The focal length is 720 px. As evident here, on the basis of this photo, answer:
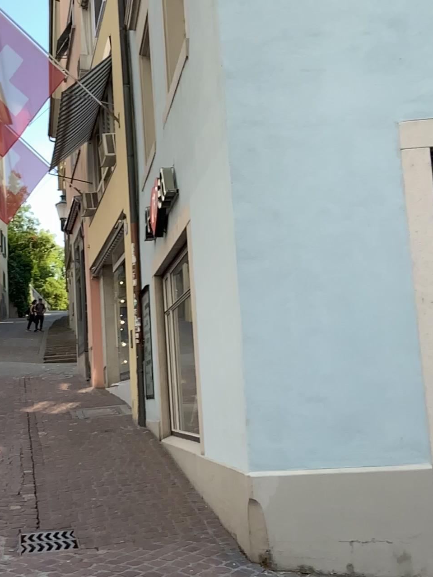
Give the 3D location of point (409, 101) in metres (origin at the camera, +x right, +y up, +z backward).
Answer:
(1.16, 1.13, -4.49)

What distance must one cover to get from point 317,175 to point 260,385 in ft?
4.29

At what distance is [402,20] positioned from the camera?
14.9 feet

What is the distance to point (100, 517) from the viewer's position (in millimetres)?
4881

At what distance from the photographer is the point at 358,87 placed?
4494 mm

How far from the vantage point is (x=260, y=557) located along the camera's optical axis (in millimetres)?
4160

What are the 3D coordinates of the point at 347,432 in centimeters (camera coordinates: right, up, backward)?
(76, -84, -419)

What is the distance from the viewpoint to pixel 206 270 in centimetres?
491

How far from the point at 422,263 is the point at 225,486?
1877 millimetres

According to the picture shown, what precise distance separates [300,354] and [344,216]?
87cm

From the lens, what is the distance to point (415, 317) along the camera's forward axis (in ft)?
14.0

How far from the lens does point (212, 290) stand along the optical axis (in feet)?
15.8

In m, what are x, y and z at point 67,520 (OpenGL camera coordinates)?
(-1.02, -1.58, -4.81)

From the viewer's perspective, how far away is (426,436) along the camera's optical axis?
419 centimetres

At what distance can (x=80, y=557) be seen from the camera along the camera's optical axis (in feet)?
13.4

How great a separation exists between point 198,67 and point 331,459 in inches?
103
